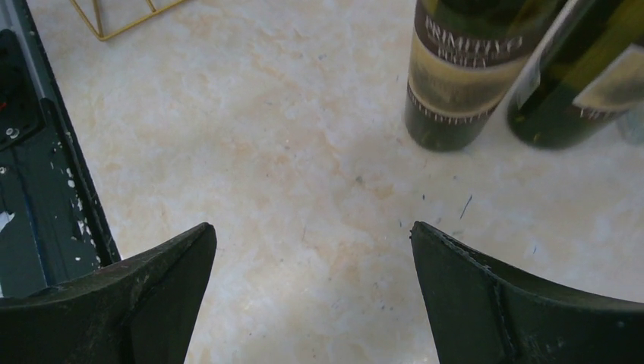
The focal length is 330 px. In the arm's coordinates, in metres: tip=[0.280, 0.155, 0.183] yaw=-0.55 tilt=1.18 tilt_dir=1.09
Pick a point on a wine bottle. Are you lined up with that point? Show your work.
Wine bottle: pixel (477, 36)
Where the gripper would land, going straight down: (347, 260)
Gap right in the picture ≈ 0.082 m
Gap up in the picture ≈ 0.095 m
Picture right, in the arm's axes = (cos(yaw), sin(yaw)) = (cos(-0.55), sin(-0.55)) = (0.853, -0.523)
Picture up, in the arm's axes = (-sin(yaw), cos(yaw)) = (0.523, 0.853)
Move = gap right * picture right + gap up * picture up = 0.082 * (0.853, -0.523) + 0.095 * (0.523, 0.853) = (0.120, 0.038) m
Target = tip + move = (0.280, 0.155) + (0.120, 0.038) = (0.400, 0.193) m
Length of the move = sqrt(0.120^2 + 0.038^2) = 0.126 m
Lined up (within 0.02 m)? 0.126 >= 0.02, so no
